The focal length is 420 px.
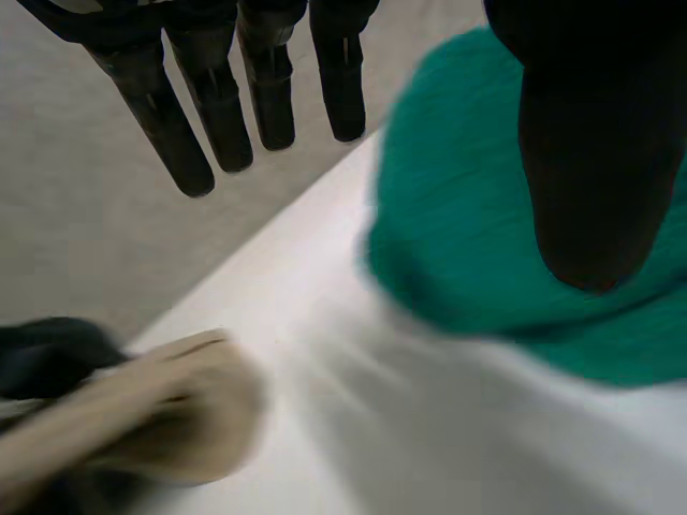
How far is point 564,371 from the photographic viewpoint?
177 mm

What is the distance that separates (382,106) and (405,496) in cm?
64.5

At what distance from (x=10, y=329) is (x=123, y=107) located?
13.22 inches

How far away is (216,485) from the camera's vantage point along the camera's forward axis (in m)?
0.24

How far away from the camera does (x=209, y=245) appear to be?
0.62m

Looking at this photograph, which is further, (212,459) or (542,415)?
(212,459)

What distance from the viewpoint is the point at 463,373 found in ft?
0.67

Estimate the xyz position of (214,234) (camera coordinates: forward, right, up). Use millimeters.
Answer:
(621, -192, 40)

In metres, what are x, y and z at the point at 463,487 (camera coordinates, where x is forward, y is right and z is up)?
(0.164, 0.047, -0.089)

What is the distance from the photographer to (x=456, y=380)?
20.4 centimetres

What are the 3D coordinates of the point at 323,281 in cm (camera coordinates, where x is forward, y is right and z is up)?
(36.6, -1.8, -1.8)

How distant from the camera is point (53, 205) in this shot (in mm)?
527

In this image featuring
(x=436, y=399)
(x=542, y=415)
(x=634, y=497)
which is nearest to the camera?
(x=634, y=497)

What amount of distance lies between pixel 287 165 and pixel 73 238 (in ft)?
1.01

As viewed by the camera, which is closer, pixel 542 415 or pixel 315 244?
pixel 542 415

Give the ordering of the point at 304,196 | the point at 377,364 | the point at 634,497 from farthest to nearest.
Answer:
the point at 304,196
the point at 377,364
the point at 634,497

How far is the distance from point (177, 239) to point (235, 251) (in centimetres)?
8.5

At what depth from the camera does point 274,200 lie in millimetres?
654

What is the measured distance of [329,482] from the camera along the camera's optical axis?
7.90 inches

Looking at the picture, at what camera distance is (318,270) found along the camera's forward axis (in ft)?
1.29

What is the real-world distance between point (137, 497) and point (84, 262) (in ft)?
1.27

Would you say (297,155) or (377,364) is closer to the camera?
(377,364)

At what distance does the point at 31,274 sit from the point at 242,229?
273mm
